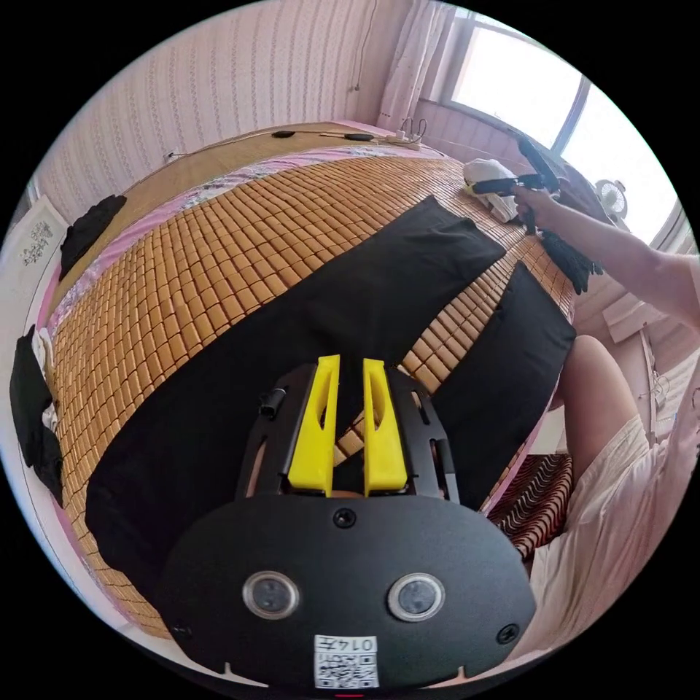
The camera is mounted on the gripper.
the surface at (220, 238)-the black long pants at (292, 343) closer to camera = The black long pants at (292, 343).
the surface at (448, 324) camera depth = 293 mm.
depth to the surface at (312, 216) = 360 mm.
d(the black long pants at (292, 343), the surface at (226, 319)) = 109 mm.
